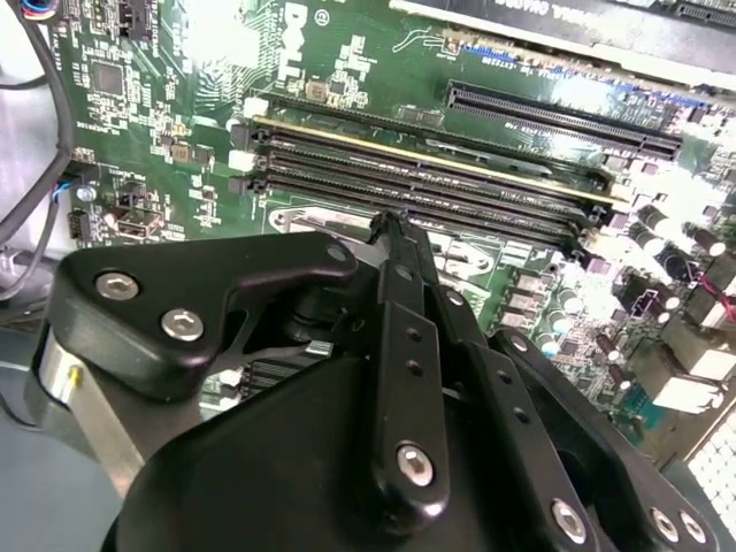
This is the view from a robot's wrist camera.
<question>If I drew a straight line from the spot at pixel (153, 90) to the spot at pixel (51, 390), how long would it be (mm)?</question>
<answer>roughly 143mm</answer>
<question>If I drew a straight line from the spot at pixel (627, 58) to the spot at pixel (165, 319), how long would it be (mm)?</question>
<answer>roughly 111mm</answer>
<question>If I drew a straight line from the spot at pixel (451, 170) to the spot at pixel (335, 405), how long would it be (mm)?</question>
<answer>roughly 132mm</answer>
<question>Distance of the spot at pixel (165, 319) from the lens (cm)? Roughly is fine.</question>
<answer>roughly 7cm</answer>
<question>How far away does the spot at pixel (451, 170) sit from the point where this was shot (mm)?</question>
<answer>roughly 186mm</answer>
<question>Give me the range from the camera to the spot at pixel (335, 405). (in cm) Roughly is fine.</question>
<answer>roughly 8cm</answer>
